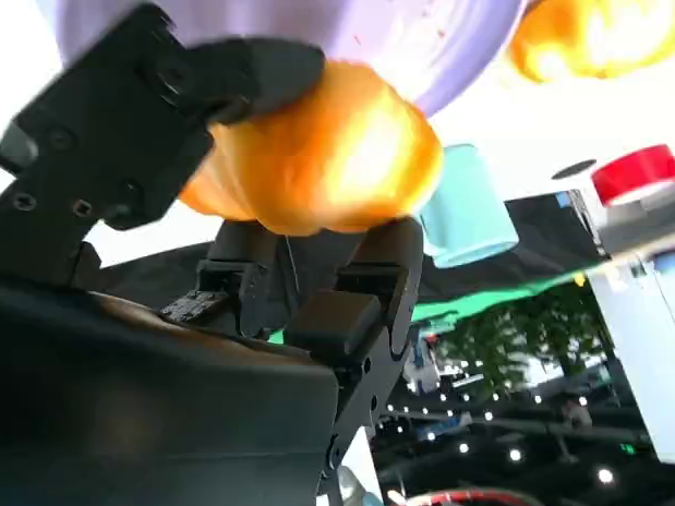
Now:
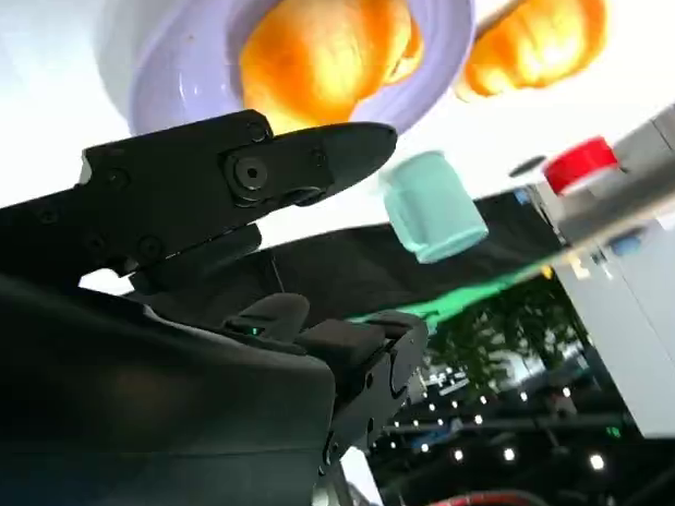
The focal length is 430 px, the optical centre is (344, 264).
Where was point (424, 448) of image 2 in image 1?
[431, 437]
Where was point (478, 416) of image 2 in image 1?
[488, 412]
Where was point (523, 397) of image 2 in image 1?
[537, 400]
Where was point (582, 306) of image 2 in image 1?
[613, 319]
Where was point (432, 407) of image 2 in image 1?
[443, 397]
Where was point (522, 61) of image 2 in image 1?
[587, 42]
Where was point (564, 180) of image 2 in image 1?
[614, 189]
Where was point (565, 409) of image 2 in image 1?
[579, 418]
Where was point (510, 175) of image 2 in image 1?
[554, 177]
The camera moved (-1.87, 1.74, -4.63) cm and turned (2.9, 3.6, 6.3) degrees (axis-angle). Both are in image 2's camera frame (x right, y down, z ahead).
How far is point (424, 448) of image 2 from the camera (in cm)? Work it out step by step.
Match in image 1: (431, 437)
Lens distortion: small
Without the rotation = (431, 437) rotated by (-2.9, -3.6, -6.3) degrees = (425, 451)
Disparity in y = 451 − 448 = 3 px, too small to triangulate
Depth by eye ≈ 559.3 cm
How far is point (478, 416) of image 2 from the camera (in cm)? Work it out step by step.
Match in image 1: (488, 412)
Lens distortion: small
Without the rotation = (488, 412) rotated by (-2.9, -3.6, -6.3) degrees = (477, 418)
Disparity in y = 418 − 416 = 2 px, too small to triangulate
Depth by eye ≈ 525.5 cm
